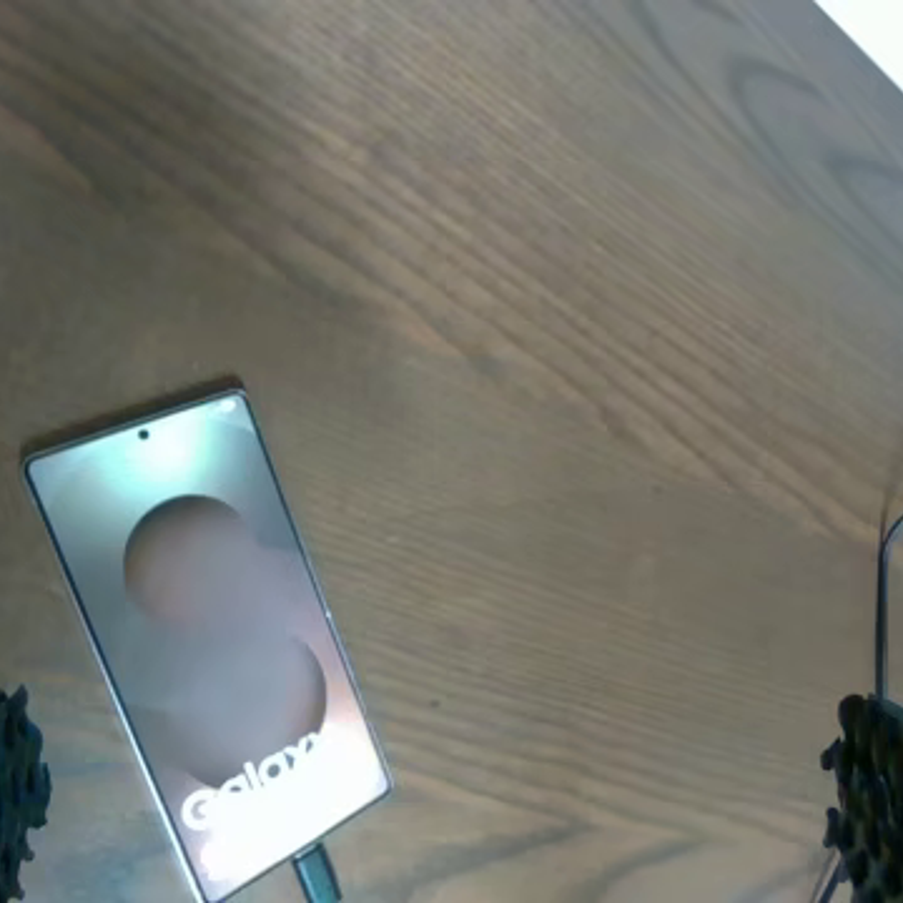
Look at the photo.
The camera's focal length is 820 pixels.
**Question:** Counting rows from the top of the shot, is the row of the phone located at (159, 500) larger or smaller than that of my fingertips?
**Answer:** smaller

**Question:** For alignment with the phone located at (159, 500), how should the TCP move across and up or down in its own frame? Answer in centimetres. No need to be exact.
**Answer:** left by 10 centimeters, down by 6 centimeters

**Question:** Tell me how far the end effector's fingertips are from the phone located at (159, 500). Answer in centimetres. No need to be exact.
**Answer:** 21 centimeters

